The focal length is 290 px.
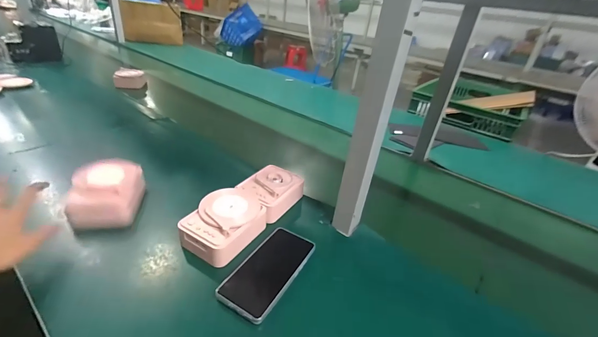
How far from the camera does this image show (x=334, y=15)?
4.950 feet

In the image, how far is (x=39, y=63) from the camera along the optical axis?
1.29 meters

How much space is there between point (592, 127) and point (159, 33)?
7.910ft

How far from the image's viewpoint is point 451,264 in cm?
59.8

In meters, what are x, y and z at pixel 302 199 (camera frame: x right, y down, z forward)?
(0.006, 0.065, 0.607)

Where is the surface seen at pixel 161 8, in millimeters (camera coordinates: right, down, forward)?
(-903, -1048, 1880)

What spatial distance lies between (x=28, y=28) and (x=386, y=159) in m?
1.57

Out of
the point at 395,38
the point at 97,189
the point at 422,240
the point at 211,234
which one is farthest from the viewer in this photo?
the point at 422,240

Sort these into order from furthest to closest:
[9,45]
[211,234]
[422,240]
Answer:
[9,45] → [422,240] → [211,234]

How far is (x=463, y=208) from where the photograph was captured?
79.2 cm

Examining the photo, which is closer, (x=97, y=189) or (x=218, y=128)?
(x=97, y=189)

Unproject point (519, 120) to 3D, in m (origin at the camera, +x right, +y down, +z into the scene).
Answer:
(0.883, -0.191, 1.146)

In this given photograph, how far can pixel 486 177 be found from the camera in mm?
1082

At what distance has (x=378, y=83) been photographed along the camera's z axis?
1.332 feet

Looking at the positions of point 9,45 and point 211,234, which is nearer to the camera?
point 211,234

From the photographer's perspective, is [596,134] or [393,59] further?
[596,134]

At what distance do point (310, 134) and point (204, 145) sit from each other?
791 millimetres

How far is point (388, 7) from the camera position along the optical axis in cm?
36.3

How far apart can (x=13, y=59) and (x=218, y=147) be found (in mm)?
1093

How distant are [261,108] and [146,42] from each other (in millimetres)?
1020

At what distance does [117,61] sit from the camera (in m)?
2.08

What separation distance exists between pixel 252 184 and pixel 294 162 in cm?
48.2

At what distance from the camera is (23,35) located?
4.000 feet
